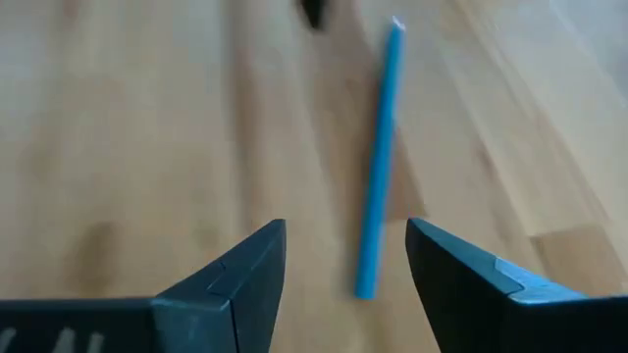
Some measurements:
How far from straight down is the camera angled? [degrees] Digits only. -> 25
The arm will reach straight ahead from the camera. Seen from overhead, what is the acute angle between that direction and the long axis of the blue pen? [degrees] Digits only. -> 9
